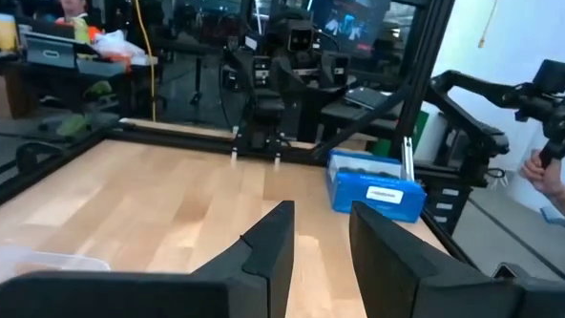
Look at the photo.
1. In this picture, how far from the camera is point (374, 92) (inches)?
Approx. 59.9 inches
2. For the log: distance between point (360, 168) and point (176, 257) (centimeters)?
Approx. 42.5 centimeters
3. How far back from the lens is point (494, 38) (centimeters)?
Approx. 258.4 centimeters
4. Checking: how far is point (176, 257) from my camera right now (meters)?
Approx. 0.422 meters
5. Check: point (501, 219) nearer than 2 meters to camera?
No
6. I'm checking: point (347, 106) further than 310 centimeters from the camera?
No
